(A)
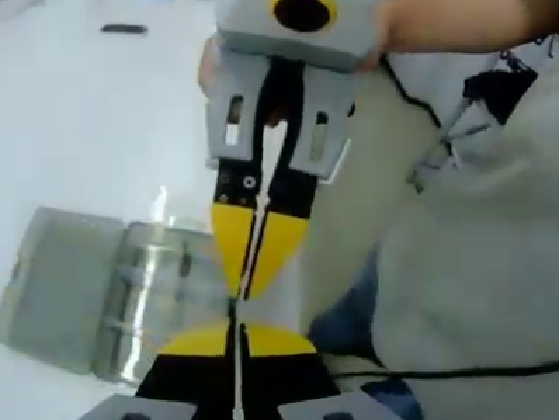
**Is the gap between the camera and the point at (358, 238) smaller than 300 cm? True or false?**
True.

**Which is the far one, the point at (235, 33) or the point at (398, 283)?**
point at (398, 283)

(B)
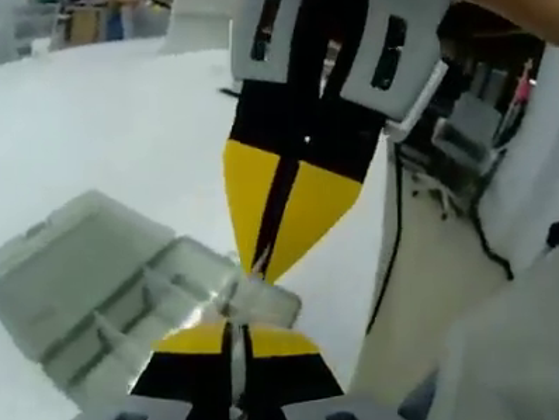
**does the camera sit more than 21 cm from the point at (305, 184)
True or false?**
False.

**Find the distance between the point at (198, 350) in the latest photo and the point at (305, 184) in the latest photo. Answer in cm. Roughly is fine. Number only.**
6

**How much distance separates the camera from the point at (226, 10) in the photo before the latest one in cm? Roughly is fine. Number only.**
11

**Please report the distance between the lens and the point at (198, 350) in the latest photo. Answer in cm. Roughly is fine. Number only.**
8

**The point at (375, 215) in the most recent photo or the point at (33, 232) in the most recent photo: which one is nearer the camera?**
point at (33, 232) in the most recent photo

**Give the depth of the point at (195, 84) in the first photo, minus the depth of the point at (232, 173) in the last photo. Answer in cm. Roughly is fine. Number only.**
39

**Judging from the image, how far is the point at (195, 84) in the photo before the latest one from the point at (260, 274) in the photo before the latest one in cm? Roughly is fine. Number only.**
45

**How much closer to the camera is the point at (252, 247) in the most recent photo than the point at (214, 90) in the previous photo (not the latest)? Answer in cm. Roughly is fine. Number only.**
4

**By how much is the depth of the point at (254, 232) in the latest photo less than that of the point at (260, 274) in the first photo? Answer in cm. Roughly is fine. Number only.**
4

